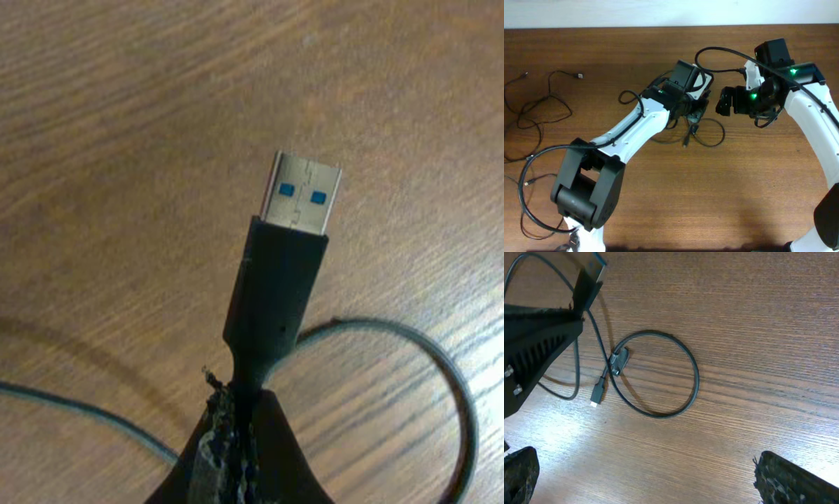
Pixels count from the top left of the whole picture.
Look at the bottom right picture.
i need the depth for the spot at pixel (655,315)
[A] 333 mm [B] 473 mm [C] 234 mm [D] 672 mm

C

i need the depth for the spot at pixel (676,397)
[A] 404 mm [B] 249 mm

B

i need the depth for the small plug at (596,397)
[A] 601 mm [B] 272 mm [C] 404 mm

B

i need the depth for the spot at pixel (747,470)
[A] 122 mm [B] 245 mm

B

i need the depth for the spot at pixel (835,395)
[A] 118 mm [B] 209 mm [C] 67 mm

B

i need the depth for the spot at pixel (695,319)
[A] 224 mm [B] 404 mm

A

